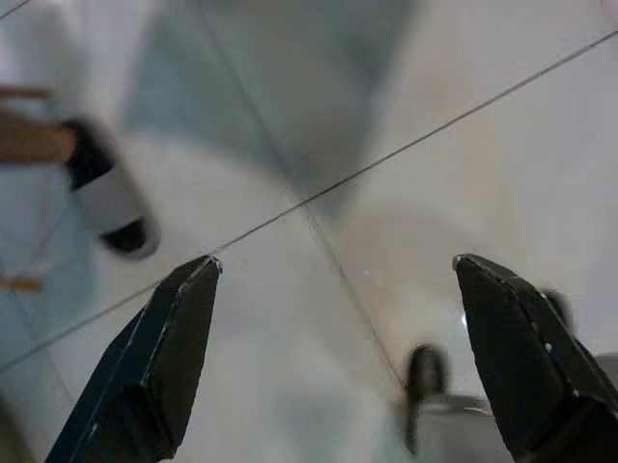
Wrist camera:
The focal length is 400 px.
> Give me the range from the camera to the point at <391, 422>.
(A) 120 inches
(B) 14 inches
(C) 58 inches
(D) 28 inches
D
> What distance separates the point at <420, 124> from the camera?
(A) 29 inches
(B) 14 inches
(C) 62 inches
A
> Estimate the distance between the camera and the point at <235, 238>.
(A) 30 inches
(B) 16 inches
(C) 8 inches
A
